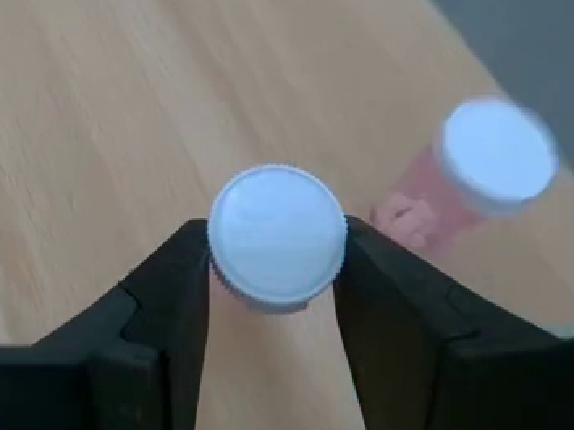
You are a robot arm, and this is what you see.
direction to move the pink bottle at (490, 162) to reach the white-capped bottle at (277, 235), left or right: left
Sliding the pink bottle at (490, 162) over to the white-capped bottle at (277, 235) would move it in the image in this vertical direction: down.
